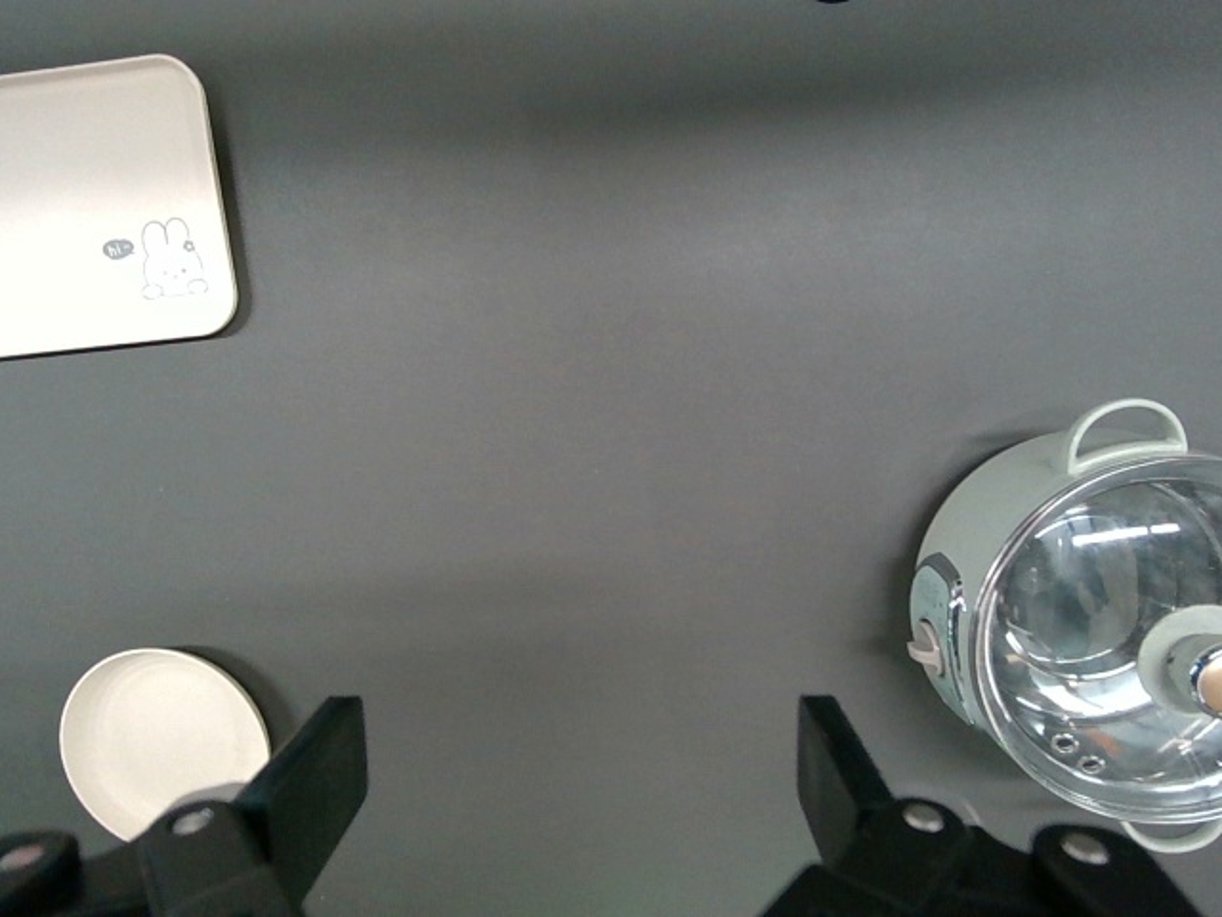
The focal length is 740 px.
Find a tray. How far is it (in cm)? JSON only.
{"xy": [105, 201], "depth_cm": 61.1}
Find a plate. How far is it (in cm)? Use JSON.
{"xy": [163, 744], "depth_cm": 68.4}
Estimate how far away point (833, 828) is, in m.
0.12
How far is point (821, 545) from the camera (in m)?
0.60
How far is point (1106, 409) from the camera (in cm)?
45.2
